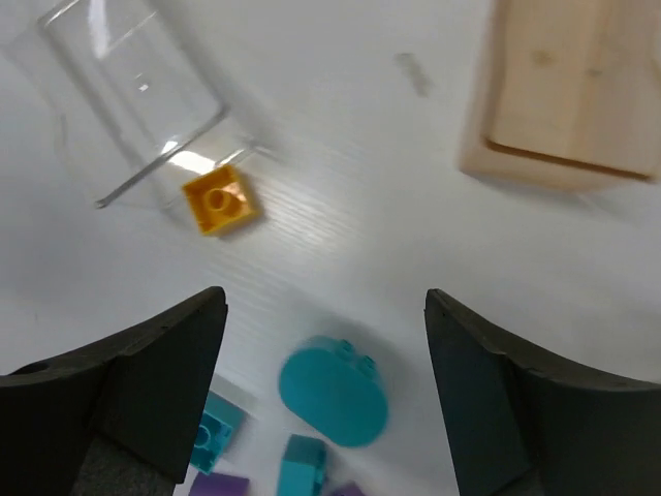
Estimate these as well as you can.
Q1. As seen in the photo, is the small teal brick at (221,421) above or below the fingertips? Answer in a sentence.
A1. In the photo, the small teal brick at (221,421) is below the fingertips.

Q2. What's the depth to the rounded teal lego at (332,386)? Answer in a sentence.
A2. From where the picture was taken, the rounded teal lego at (332,386) is about 0.212m away.

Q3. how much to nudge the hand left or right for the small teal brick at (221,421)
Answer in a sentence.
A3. To line the gripper up with the small teal brick at (221,421), it needs to move 0.059m to the left.

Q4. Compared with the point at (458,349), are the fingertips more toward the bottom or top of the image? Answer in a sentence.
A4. The fingertips are nearer the top of the image than the point at (458,349).

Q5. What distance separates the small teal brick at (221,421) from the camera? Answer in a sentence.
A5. In camera coordinates, the small teal brick at (221,421) has a depth of 0.223m.

